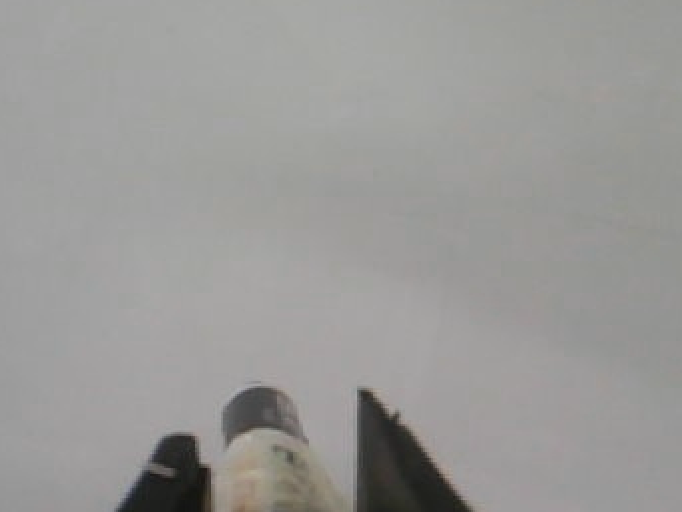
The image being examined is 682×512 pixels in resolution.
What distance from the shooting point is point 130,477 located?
36.5 cm

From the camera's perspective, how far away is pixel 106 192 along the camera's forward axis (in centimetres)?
32.8

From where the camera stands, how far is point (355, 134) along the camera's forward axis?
286mm

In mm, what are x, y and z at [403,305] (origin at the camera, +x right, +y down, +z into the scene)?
(19, 15, 297)

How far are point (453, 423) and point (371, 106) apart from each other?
0.100 meters

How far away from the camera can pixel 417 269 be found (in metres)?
0.292

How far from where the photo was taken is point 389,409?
311mm

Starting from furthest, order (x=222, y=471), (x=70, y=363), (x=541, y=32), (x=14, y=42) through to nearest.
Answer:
(x=70, y=363) > (x=14, y=42) > (x=541, y=32) > (x=222, y=471)

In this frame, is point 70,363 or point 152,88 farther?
point 70,363

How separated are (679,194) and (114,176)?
175 millimetres

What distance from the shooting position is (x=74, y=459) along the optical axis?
374 millimetres

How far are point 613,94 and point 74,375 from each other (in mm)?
216

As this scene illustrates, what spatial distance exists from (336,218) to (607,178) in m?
0.079

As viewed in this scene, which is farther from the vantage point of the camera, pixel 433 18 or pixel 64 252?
pixel 64 252

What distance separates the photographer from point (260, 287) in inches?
12.40

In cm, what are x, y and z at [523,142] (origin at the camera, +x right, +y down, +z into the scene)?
(4.9, -3.1, 26.8)

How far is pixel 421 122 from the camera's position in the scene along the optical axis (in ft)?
0.909

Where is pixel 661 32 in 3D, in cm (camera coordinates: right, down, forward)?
(7.8, -5.5, 24.7)

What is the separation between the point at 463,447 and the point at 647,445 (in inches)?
2.09

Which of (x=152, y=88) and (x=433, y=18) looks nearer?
(x=433, y=18)

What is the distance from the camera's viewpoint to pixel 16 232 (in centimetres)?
34.9

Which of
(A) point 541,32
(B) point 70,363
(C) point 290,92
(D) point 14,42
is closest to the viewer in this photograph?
(A) point 541,32

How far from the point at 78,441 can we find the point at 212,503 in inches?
11.47
